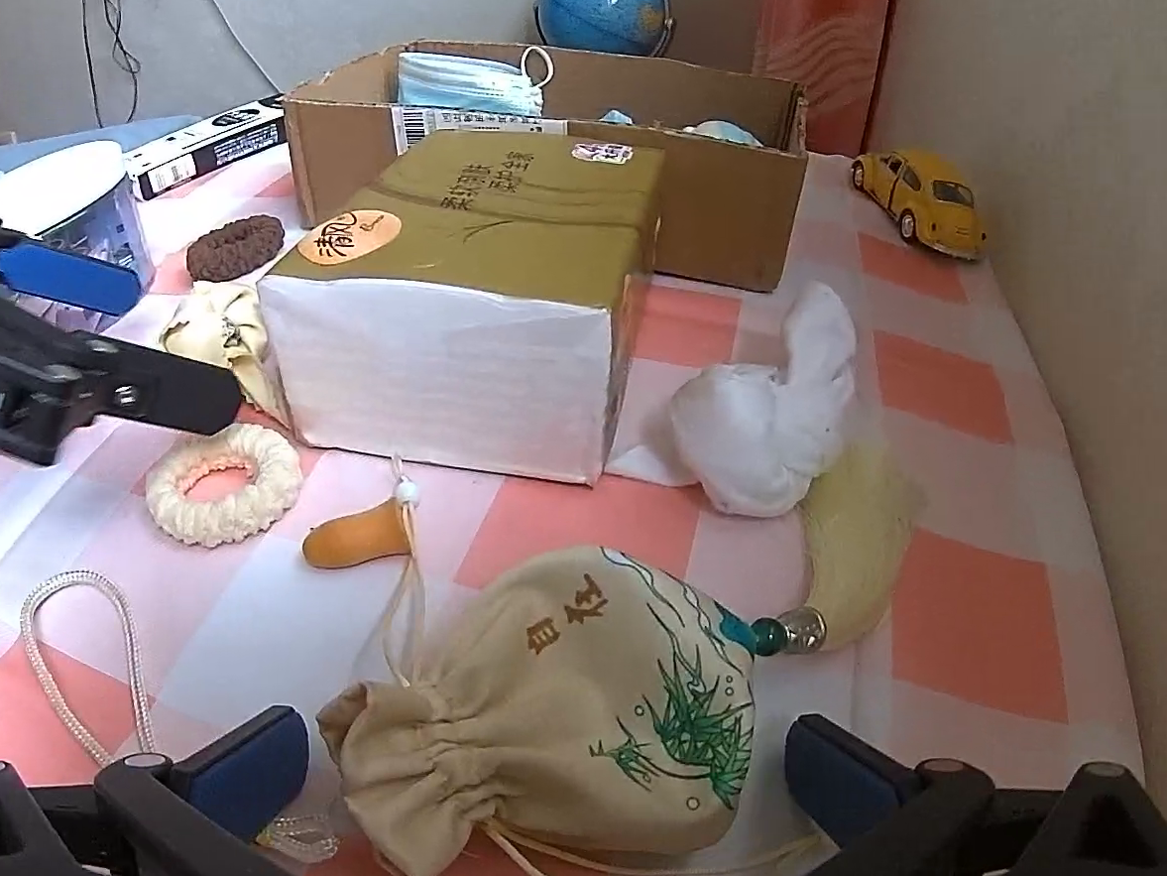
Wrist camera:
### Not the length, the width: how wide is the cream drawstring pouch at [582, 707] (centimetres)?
5.1 cm

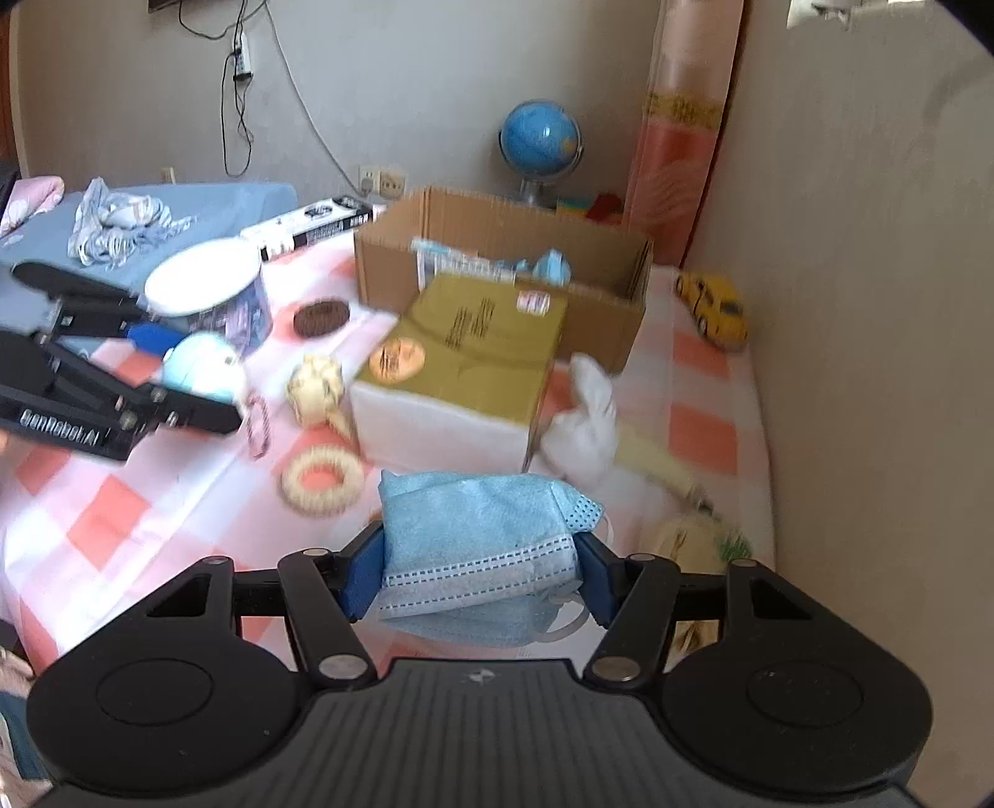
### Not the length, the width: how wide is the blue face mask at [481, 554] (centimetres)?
5.2 cm

